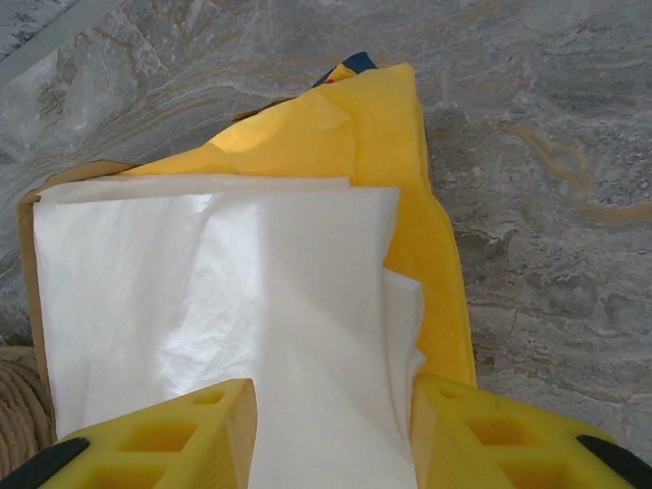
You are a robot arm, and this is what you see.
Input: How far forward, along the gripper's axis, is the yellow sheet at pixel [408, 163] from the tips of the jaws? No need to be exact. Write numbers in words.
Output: Twenty-eight millimetres.
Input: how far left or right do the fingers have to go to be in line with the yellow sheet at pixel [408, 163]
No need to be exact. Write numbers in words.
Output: Nineteen millimetres to the right.
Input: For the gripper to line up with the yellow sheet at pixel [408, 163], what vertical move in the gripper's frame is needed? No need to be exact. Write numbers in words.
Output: Forty-eight millimetres up.
